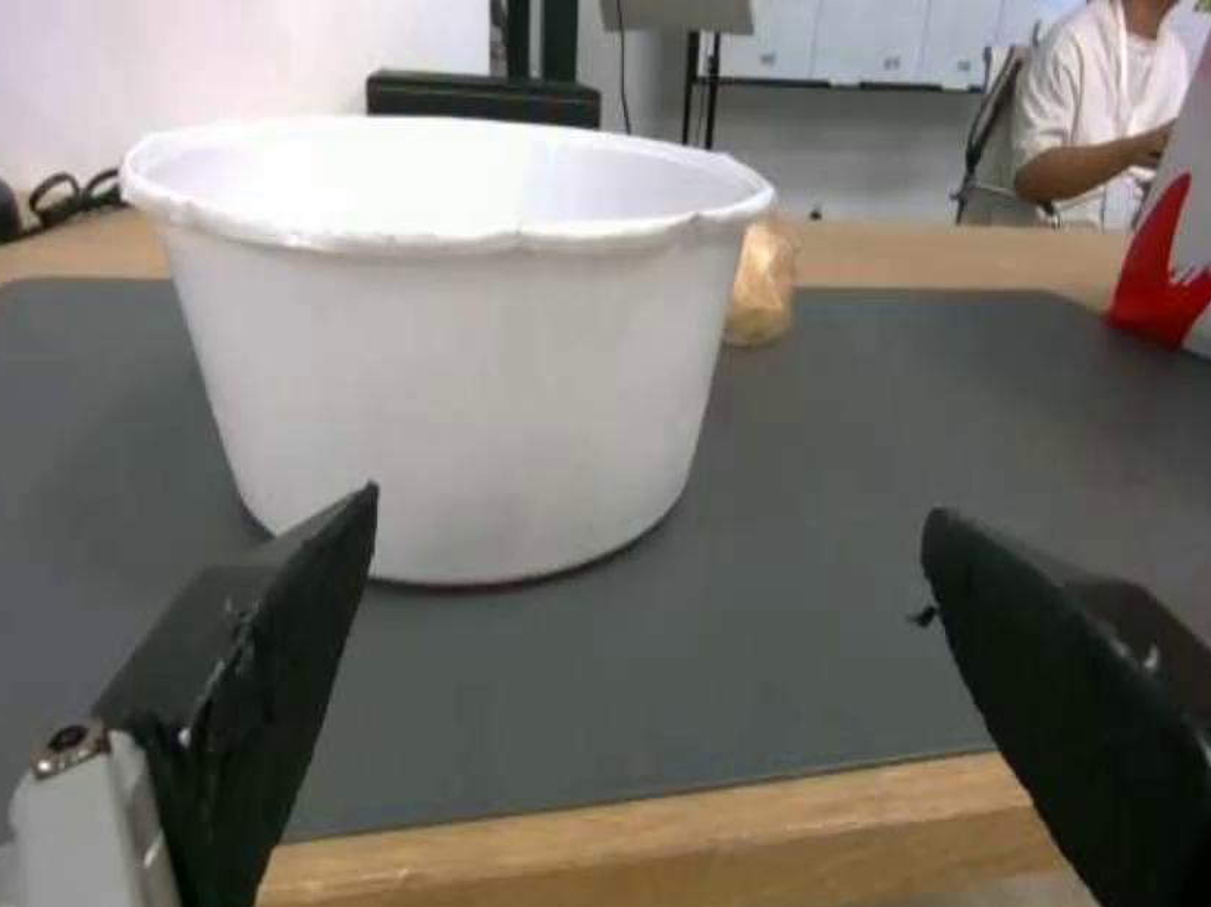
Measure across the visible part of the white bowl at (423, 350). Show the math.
Real size ≈ 17.4 cm
Opposite edges: (192, 334), (711, 371)
Size in the image = √((711 − 192)² + (371 − 334)²) = 520 px
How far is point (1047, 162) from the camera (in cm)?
176.7
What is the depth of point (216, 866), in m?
0.082
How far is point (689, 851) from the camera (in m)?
0.174
